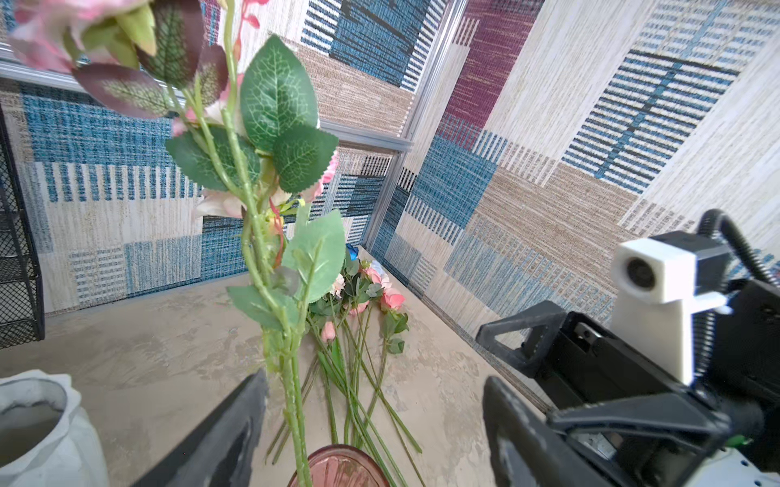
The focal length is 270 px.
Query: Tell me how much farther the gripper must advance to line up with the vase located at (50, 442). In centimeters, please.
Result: About 4.3 centimeters.
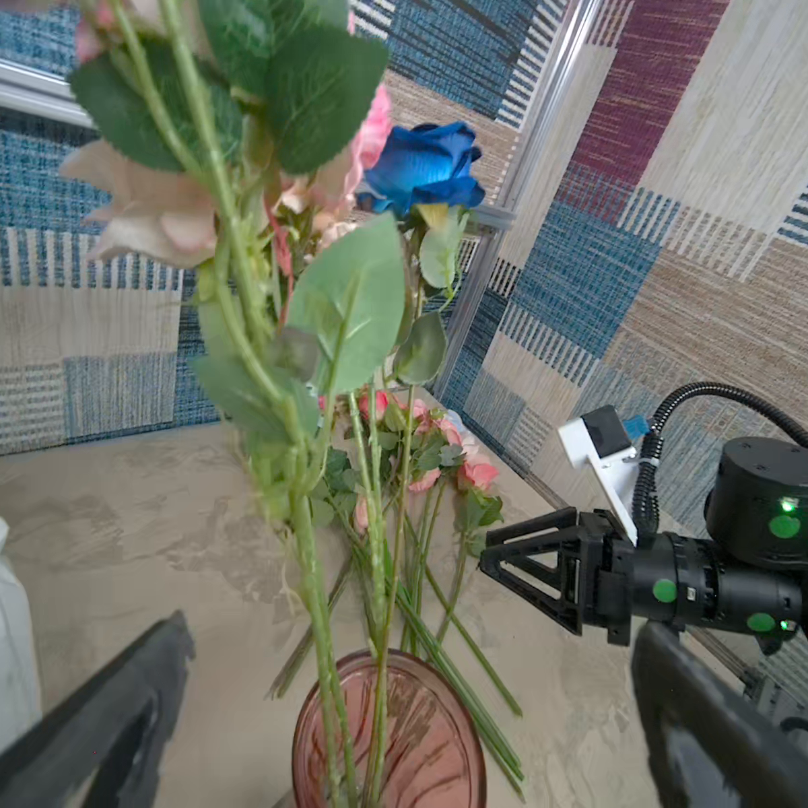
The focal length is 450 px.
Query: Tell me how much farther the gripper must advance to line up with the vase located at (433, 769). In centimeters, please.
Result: About 7.2 centimeters.
